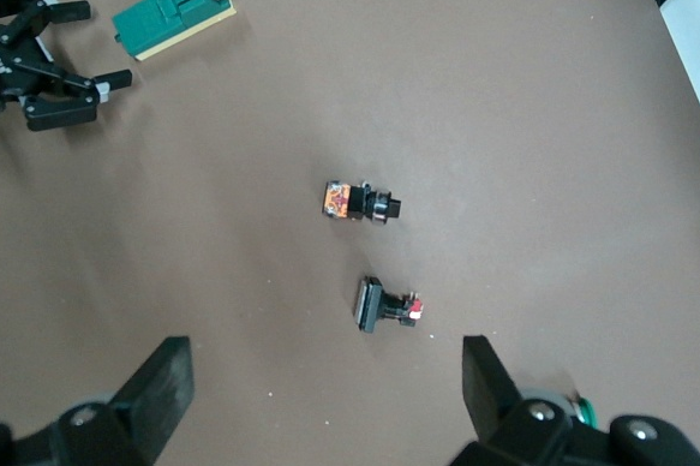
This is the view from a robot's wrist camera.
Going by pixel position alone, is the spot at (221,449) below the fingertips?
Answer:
yes
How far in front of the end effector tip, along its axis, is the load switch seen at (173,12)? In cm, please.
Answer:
33.8 cm
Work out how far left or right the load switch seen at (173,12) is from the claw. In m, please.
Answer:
0.174 m left
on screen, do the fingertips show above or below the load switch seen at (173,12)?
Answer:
below
